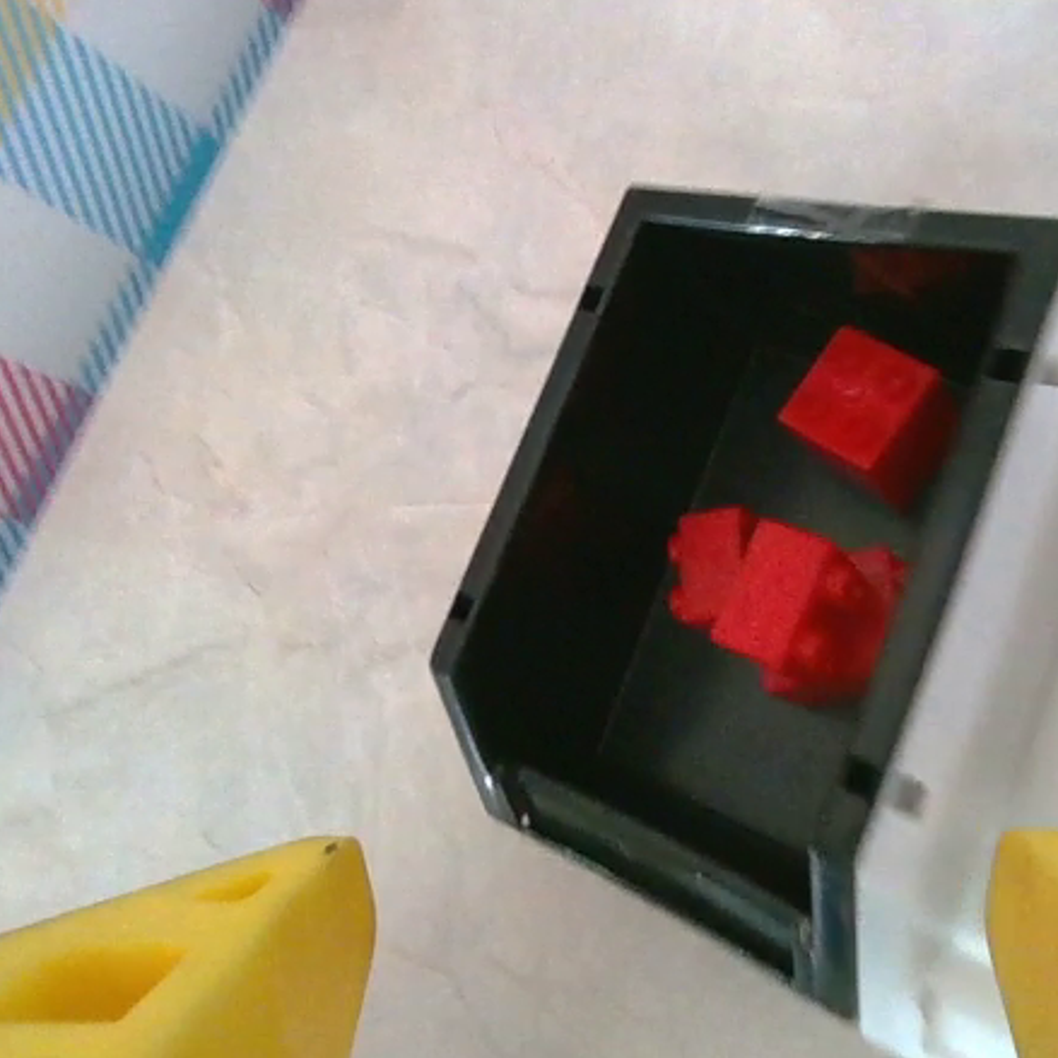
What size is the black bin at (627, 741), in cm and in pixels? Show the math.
Real size ≈ 17.9 cm
Opposite edges: (629, 882), (821, 205)
Size in pixels = √((821 - 629)² + (882 - 205)²) = 704 px
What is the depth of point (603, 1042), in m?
0.276
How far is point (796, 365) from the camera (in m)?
0.305
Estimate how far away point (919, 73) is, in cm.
31.9
